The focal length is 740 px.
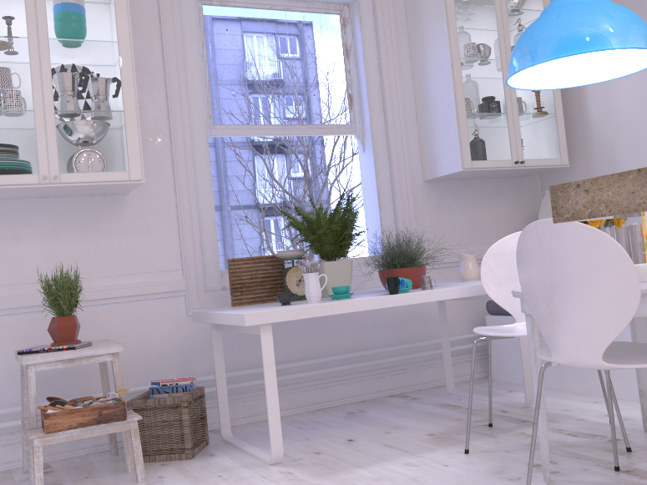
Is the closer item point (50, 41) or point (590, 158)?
point (50, 41)

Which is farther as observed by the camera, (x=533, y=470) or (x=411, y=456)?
(x=411, y=456)

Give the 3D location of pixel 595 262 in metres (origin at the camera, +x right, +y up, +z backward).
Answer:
(0.71, -0.05, -1.92)

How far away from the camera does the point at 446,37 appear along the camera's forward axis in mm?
4232

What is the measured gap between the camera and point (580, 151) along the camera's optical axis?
4632mm

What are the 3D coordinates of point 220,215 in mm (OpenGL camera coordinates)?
(-1034, 270, -7459)

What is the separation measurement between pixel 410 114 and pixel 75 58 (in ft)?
6.75

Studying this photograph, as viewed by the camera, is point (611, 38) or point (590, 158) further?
point (590, 158)

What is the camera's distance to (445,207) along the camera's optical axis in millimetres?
4601

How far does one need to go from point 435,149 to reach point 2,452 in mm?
2803

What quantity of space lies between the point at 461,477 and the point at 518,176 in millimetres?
2747

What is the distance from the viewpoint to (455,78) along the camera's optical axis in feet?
13.8

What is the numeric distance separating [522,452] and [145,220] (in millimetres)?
2123

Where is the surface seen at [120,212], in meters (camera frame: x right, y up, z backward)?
(-1.02, 0.15, -3.72)

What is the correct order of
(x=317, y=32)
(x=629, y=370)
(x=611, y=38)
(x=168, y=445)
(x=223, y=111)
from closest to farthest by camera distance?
(x=611, y=38), (x=168, y=445), (x=629, y=370), (x=223, y=111), (x=317, y=32)

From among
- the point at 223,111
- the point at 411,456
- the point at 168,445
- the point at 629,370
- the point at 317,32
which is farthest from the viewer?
the point at 317,32

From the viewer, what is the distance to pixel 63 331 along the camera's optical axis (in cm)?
307

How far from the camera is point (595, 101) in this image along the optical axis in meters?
4.49

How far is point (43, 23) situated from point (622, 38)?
2377mm

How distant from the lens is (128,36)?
11.2ft

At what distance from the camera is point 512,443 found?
295 centimetres

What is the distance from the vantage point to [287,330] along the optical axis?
408 cm

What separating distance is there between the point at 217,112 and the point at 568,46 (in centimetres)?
215
